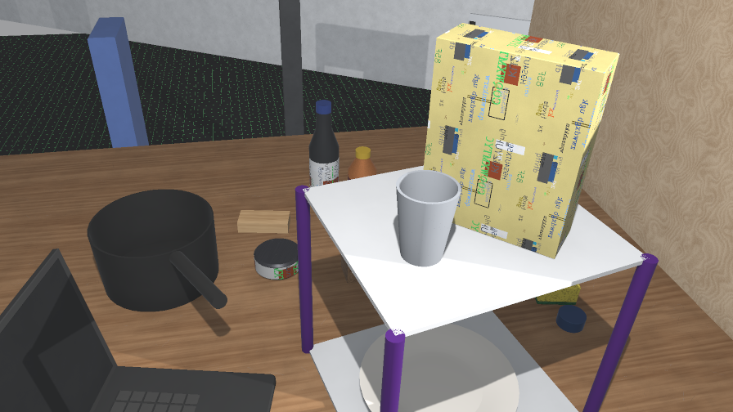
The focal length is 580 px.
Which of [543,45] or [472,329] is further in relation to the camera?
[472,329]

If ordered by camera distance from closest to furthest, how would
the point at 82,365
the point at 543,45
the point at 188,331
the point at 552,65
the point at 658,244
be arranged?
1. the point at 552,65
2. the point at 543,45
3. the point at 82,365
4. the point at 188,331
5. the point at 658,244

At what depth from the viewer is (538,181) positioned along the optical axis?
23.60 inches

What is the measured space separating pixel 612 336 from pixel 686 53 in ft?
1.820

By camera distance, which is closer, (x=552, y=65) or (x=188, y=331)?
(x=552, y=65)

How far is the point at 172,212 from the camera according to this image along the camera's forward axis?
107.6cm

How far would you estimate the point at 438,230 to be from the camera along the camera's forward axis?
0.585m

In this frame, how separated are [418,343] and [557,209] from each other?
0.377 meters

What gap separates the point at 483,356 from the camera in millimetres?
873

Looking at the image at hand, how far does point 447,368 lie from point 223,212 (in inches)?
22.87

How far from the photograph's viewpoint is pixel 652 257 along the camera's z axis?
2.104ft

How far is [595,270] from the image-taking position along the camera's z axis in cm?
62.0

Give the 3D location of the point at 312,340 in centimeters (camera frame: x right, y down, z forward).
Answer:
(-8.1, 20.4, 88.3)

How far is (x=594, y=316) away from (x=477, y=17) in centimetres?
189.0

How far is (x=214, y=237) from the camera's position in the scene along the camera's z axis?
999 mm

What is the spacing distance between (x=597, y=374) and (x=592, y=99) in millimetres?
390

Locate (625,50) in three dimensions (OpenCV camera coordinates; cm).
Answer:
(50.5, -30.4, 113.5)

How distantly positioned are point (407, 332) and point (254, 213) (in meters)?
0.682

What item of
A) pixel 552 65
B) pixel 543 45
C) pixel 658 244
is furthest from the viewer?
pixel 658 244

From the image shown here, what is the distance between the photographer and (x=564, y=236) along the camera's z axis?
65.0 centimetres

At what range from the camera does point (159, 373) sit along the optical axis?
0.834 meters

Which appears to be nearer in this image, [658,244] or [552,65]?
[552,65]

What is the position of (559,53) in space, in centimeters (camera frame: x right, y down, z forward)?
(18.4, -14.6, 55.4)
